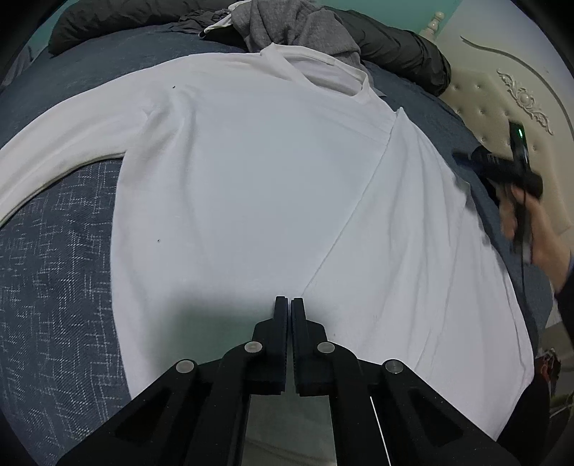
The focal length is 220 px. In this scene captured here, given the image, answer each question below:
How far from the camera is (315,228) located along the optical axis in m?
0.141

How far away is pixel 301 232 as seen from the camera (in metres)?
0.136

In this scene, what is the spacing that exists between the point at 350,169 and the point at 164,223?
153mm

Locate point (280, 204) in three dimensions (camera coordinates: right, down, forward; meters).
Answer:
(-0.005, -0.024, 0.139)

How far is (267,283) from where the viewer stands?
116 millimetres

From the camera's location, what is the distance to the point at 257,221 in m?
0.130

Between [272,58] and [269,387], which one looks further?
[272,58]

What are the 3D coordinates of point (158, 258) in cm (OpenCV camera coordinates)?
(-6.9, 0.8, 10.1)

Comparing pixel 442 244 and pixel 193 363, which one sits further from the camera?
pixel 442 244

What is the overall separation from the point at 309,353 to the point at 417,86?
1181 millimetres

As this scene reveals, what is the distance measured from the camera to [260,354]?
70 millimetres

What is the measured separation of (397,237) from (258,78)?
23.6 cm

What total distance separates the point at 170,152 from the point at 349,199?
0.448 feet

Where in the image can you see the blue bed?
[53, 272]

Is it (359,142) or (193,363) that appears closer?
(193,363)

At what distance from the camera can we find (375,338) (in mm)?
119

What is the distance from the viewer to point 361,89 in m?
0.297

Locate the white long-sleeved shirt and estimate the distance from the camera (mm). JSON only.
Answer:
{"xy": [229, 186], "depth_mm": 132}

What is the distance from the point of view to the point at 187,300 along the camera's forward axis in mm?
99
